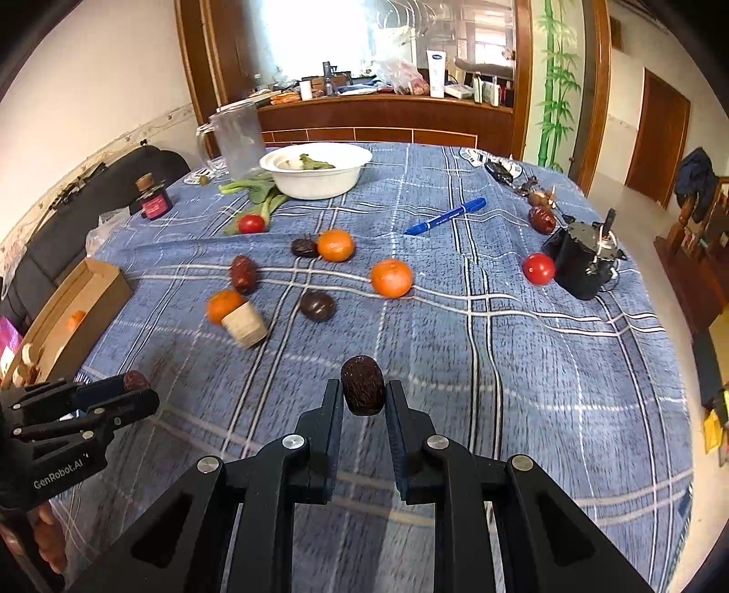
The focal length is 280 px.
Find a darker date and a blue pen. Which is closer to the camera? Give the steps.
Darker date: at (362, 386), depth ≈ 11.6 cm
Blue pen: at (447, 217), depth ≈ 29.5 cm
Comparison: 11.6 < 29.5
Answer: darker date
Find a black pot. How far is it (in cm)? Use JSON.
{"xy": [586, 260], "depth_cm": 17.8}
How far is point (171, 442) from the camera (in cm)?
15.3
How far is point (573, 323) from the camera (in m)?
0.19
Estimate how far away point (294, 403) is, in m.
0.17
